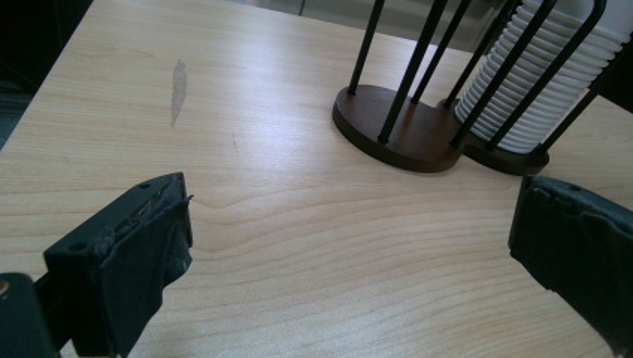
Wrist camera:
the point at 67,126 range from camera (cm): 17
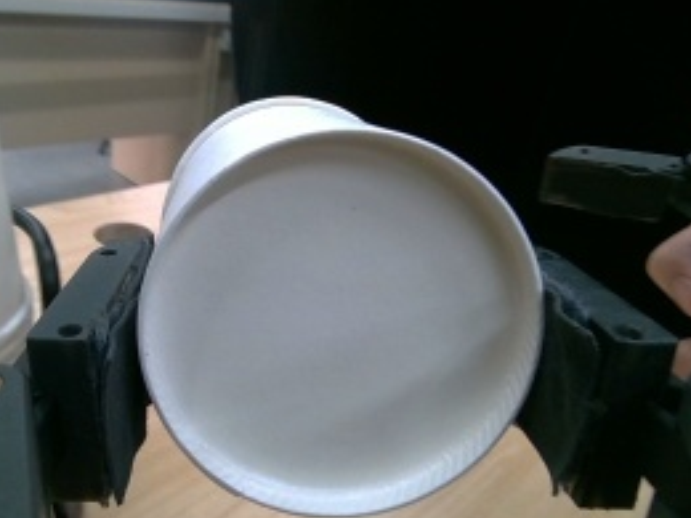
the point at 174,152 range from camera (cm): 200
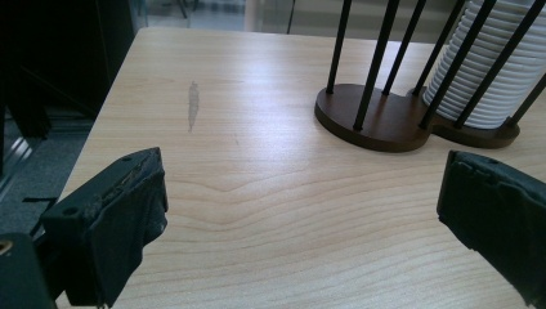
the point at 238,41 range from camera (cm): 42
